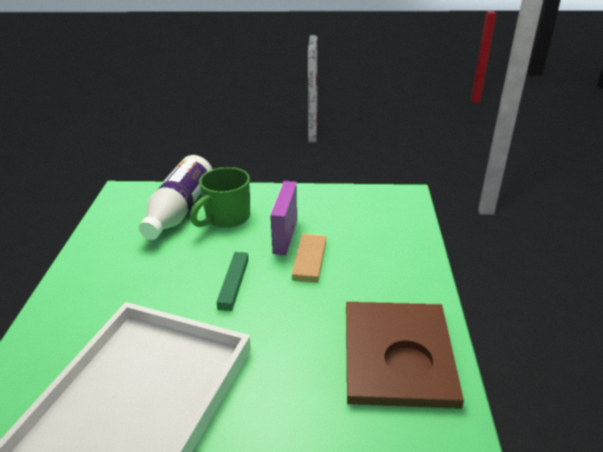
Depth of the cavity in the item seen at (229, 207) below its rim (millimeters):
59
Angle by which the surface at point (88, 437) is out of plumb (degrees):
90
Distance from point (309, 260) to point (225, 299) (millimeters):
129
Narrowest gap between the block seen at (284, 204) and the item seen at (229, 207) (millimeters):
51
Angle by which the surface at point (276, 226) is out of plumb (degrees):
0
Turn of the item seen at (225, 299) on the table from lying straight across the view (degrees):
83
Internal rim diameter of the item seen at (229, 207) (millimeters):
69
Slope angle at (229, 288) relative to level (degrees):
0
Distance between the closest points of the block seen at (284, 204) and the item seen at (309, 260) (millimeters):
16
